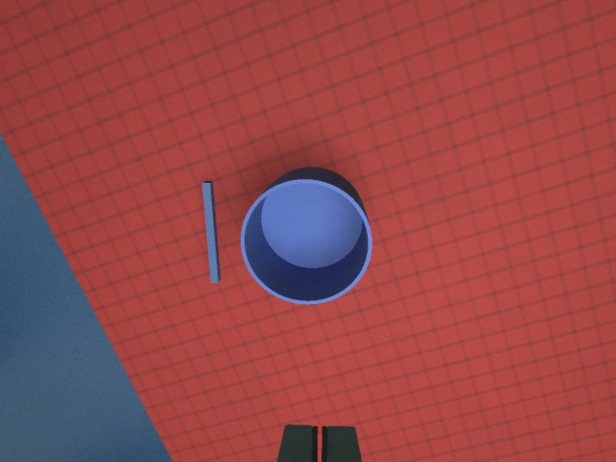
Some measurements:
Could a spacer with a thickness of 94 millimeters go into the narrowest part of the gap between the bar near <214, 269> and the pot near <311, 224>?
No
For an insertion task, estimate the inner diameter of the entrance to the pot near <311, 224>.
106 millimeters
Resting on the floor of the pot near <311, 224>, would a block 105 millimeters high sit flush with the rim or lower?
No
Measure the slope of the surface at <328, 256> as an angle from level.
0°
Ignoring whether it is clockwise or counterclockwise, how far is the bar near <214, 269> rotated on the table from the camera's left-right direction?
89°
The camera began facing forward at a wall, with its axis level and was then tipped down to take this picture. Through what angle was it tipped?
73°
